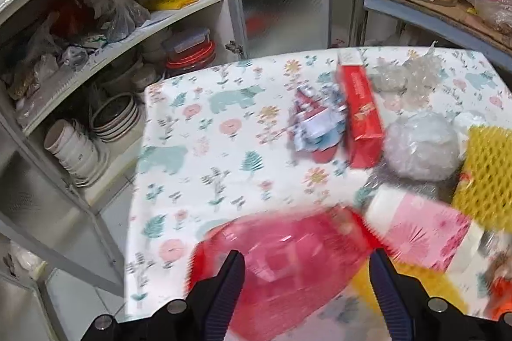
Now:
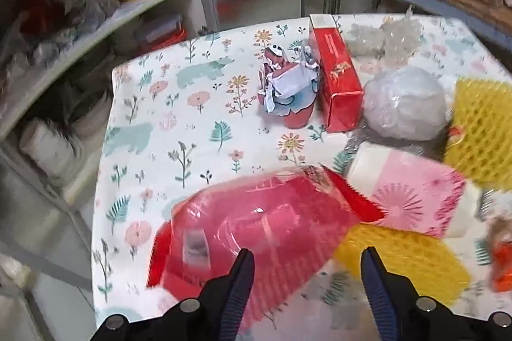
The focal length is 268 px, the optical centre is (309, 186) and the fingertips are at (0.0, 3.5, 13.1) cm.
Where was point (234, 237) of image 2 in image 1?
[264, 262]
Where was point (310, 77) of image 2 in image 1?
[337, 119]
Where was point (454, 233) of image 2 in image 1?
[456, 268]
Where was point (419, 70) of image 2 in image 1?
[437, 115]
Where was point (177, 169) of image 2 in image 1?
[210, 194]
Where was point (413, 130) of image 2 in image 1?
[428, 172]
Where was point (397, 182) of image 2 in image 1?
[409, 222]
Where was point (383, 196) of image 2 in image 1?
[396, 234]
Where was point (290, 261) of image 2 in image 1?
[310, 286]
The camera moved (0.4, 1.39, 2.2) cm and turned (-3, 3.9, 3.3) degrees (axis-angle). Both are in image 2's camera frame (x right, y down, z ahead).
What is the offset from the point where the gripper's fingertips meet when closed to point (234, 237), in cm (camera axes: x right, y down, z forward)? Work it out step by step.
Same point in image 1: (264, 262)
Lens distortion: small
Without the rotation = (264, 262) rotated by (3, -3.9, -3.3) degrees = (250, 251)
Parallax in x = 250 - 234 = 16 px
Pixels from centre = 250 - 309 = -59 px
Depth = (focal length * move right - pixels from centre * move ahead) / parallax = (268 * 0.4 - (-59) * 2.2) / 16 = (107.2 - (-129.8)) / 16 = 237 / 16 = 14.8 cm
Right of the camera ~ -4.3 cm
Down from the camera ~ 2.9 cm
From the fingertips = (right, down, depth) - fingertips = (-4.3, 2.9, 14.8) - (0.0, 3.5, 13.1) = (-4.3, -0.6, 1.7) cm
Between the fingers? no
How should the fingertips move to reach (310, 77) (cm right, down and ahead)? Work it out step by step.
Same point in image 1: (337, 119)
Lens distortion: too large to triangulate
Depth ~ 17.8 cm
Right of the camera ~ 0.1 cm
Down from the camera ~ -7.7 cm
From the fingertips = (right, down, depth) - fingertips = (0.1, -7.7, 17.8) - (0.0, 3.5, 13.1) = (0.1, -11.2, 4.7) cm
Between the fingers? no
